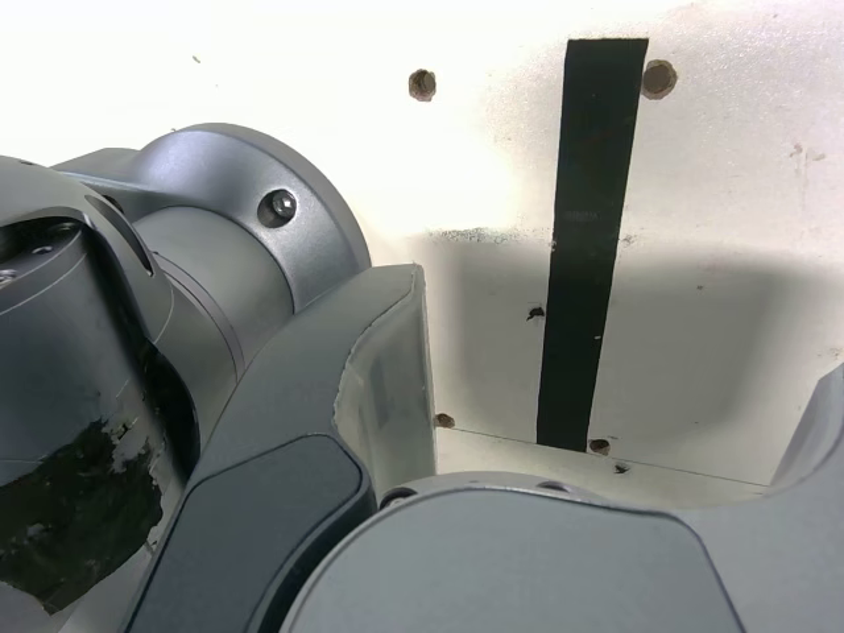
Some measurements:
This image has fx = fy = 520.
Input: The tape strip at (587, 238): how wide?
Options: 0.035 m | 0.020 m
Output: 0.020 m
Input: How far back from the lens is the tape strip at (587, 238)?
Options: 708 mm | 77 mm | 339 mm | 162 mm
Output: 162 mm
